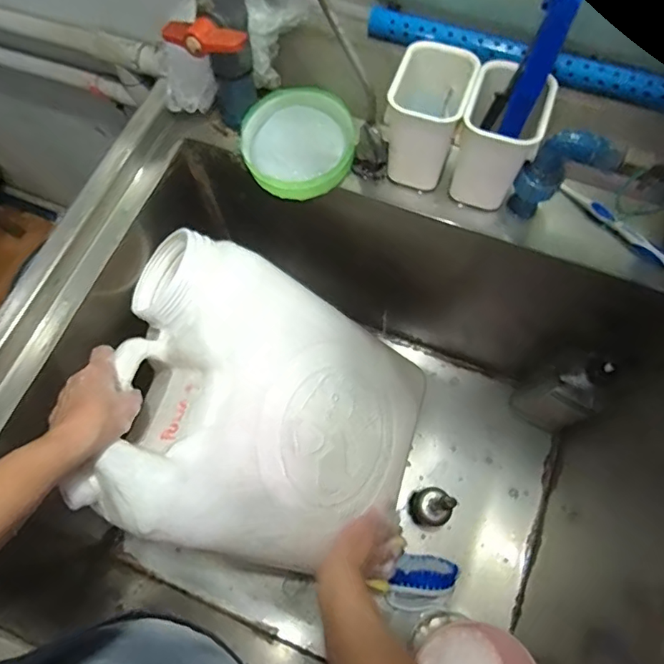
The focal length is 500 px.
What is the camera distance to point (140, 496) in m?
0.464

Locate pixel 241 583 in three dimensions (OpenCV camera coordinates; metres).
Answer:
(-0.139, 0.387, 0.772)

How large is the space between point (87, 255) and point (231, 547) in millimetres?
342

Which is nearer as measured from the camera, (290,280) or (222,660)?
(222,660)

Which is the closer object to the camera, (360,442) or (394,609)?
(360,442)

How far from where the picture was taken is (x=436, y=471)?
0.813 metres

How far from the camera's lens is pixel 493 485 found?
0.800 m

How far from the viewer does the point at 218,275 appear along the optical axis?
1.814ft

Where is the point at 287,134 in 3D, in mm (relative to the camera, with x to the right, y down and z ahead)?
(-49, -219, 557)

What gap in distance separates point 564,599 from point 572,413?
38.0 cm

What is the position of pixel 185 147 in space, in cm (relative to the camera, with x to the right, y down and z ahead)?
(-17.5, -22.0, 60.0)

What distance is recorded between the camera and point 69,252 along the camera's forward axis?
0.517 m

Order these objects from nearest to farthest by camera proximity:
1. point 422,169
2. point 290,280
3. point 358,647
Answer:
point 358,647 → point 422,169 → point 290,280

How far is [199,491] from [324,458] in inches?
6.28

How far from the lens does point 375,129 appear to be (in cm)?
53.0

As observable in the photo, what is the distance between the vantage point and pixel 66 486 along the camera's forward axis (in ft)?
1.569

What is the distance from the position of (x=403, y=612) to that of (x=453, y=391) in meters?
0.349

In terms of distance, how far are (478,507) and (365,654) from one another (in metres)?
0.428

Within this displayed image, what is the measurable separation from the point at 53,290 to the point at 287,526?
35.3cm

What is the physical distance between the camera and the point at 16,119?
127.7cm

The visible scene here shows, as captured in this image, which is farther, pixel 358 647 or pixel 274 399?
pixel 274 399

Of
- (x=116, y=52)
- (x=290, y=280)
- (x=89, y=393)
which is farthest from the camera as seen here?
(x=116, y=52)

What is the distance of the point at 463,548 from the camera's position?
0.771 metres
